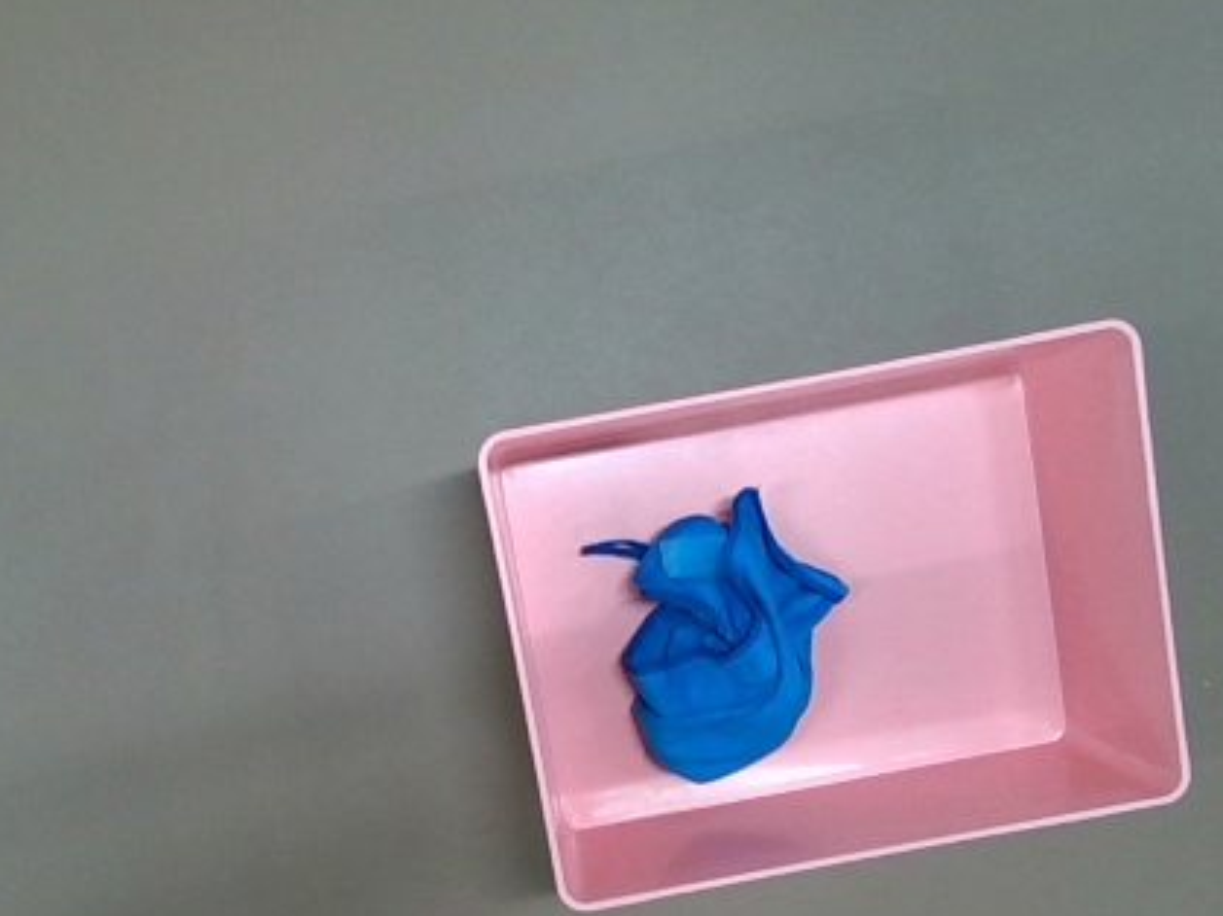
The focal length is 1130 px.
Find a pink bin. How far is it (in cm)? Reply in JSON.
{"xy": [996, 695], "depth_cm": 65.1}
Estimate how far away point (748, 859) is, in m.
0.589
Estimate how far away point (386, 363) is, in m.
0.627
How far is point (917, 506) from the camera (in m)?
0.637
